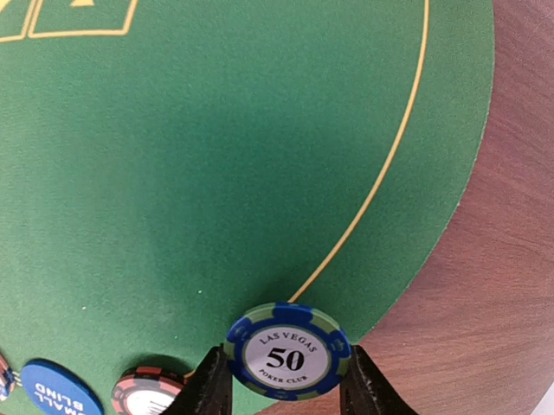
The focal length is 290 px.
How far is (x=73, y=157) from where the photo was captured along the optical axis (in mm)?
79

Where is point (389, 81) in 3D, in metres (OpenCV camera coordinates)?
(0.036, -0.042, 0.088)

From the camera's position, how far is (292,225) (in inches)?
3.69

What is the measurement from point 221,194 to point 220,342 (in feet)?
0.18

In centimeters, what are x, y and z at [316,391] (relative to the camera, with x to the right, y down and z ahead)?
(1.2, 6.3, 8.6)

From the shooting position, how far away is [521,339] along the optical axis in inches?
5.40

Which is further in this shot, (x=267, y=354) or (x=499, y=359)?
(x=499, y=359)

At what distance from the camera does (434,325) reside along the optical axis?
0.12m

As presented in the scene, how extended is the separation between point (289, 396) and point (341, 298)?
0.04 m

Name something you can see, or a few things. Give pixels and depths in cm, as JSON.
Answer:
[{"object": "red chip", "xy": [149, 393], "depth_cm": 9.0}, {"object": "blue button", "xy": [60, 393], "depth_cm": 9.2}]

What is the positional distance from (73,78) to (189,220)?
6.3cm

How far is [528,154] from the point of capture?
0.347ft

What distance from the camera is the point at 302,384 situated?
0.09 meters

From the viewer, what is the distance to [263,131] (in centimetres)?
8.7

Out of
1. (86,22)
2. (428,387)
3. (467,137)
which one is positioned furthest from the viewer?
(428,387)

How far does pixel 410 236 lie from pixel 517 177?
0.223ft

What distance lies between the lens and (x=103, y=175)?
0.269ft

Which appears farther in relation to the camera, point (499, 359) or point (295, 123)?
point (499, 359)
